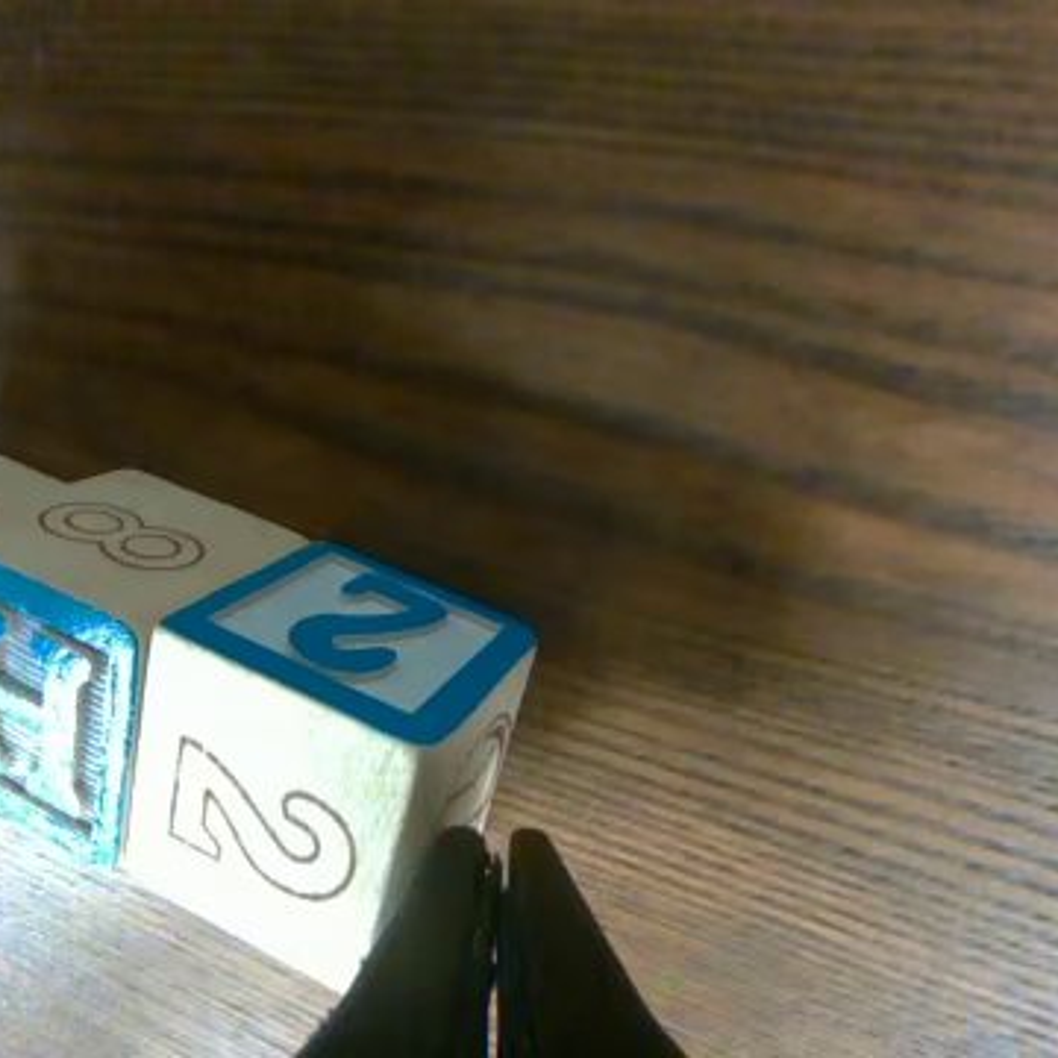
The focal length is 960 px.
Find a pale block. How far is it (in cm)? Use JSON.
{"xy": [336, 677], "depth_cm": 8.9}
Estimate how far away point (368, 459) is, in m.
0.110
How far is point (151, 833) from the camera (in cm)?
9.5
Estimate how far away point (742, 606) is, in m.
0.097
